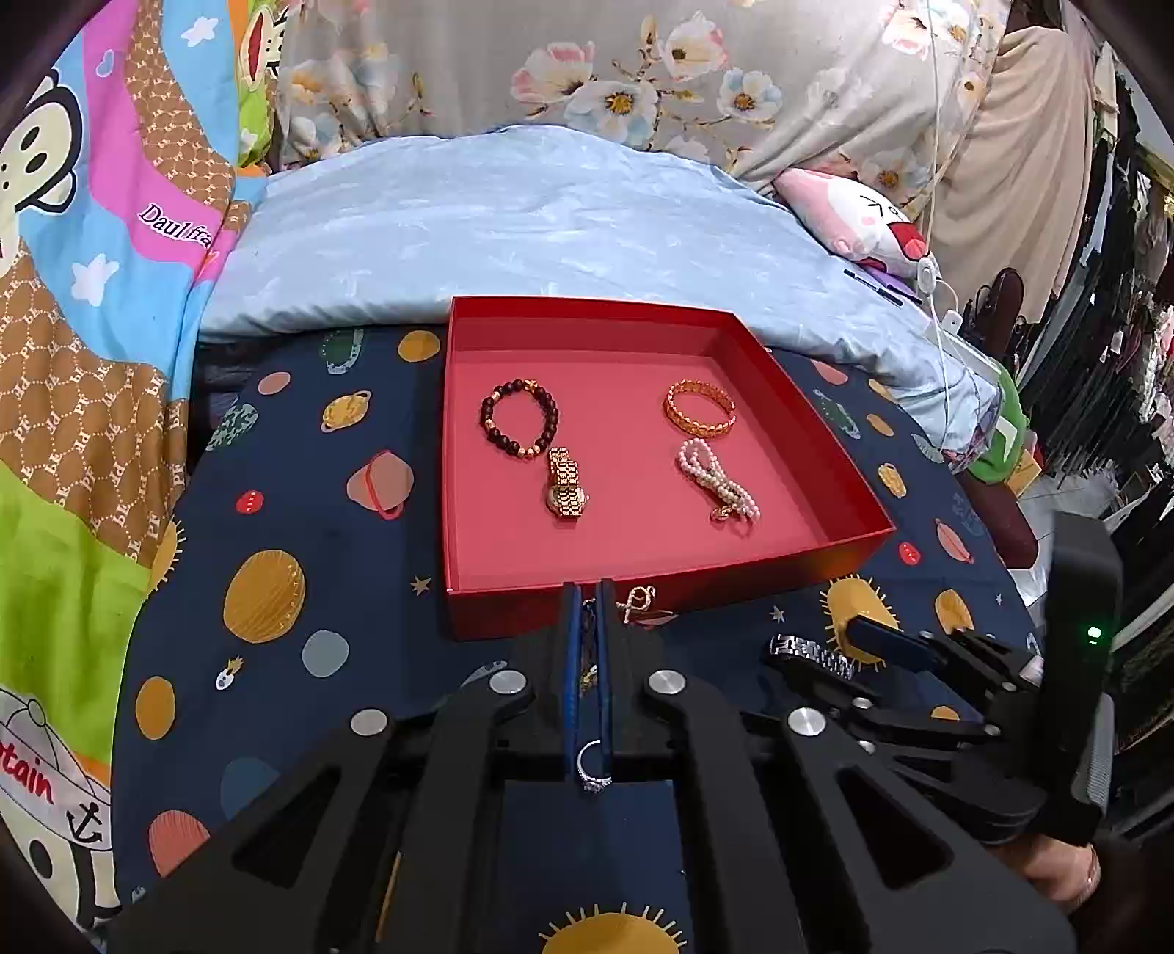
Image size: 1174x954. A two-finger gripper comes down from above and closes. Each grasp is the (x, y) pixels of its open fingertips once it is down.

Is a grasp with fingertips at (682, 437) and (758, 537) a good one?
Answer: Yes

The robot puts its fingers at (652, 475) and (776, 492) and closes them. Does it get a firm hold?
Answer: No

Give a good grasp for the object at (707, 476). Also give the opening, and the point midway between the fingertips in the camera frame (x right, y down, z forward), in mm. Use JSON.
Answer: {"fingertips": [[690, 495], [733, 473]], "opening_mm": 44, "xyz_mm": [81, 4, 284]}

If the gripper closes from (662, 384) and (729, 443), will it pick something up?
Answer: Yes

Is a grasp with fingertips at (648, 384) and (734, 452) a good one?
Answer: Yes

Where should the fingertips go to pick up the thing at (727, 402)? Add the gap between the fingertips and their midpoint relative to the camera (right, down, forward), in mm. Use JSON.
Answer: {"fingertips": [[660, 380], [743, 444]], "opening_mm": 85, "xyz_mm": [88, -51, 338]}

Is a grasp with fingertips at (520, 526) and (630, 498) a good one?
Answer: No

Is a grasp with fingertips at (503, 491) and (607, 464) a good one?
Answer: Yes

